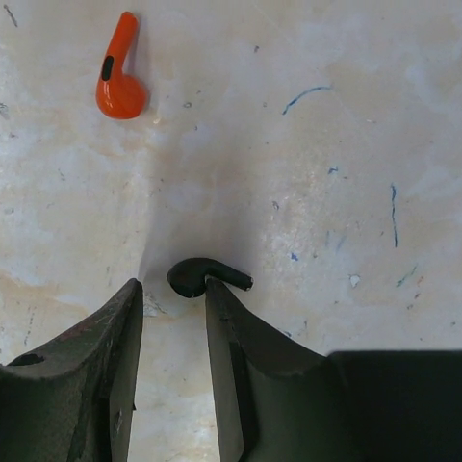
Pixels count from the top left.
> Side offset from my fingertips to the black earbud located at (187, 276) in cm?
right 0.4
